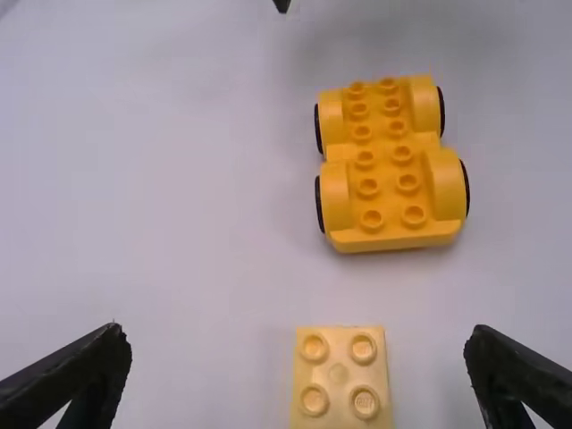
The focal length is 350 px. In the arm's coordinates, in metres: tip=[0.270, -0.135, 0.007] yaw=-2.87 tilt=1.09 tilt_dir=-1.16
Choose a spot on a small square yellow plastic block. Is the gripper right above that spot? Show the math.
Small square yellow plastic block: at (340, 362)
Where the gripper would land: (316, 365)
Offset right in the picture ≈ 0.009 m
Offset up in the picture ≈ 0.001 m
Picture right, in the arm's axes = (cos(yaw), sin(yaw)) = (cos(-2.87), sin(-2.87)) = (-0.963, -0.268)
Picture up, in the arm's axes = (-sin(yaw), cos(yaw)) = (0.268, -0.963)
Move = offset right × picture right + offset up × picture up = 0.009 × (-0.963, -0.268) + 0.001 × (0.268, -0.963) = (-0.008, -0.003) m
Target = tip + move = (0.270, -0.135) + (-0.008, -0.003) = (0.262, -0.138) m
Length of the move = √((-0.008)² + (-0.003)²) = 0.009 m
Lined up (within 0.02 m)? 0.009 < 0.02, so yes
